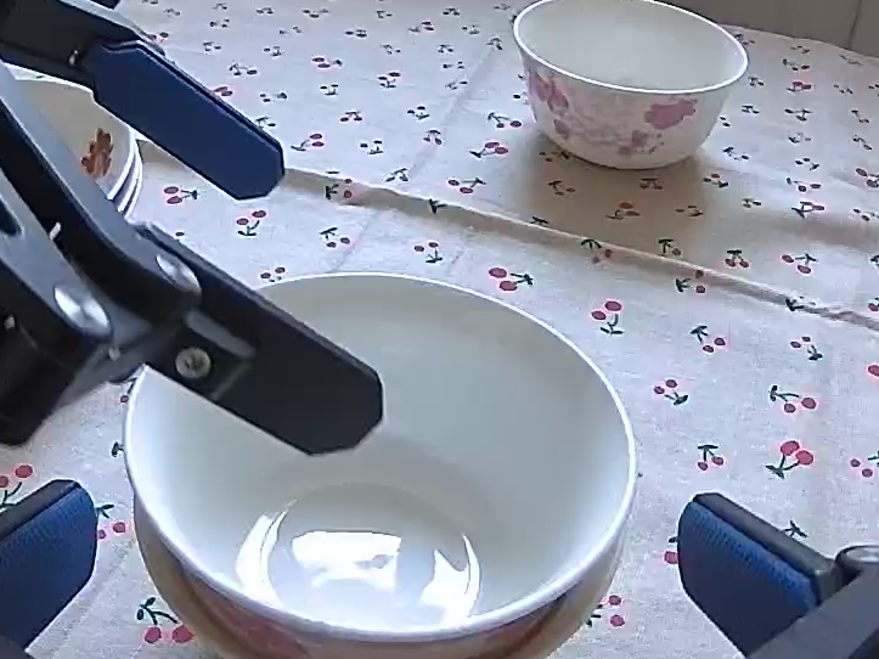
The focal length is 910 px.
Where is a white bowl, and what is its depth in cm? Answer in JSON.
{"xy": [626, 96], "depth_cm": 35.6}
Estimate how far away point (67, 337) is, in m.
0.088
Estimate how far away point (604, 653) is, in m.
0.216
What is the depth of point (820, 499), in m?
0.252
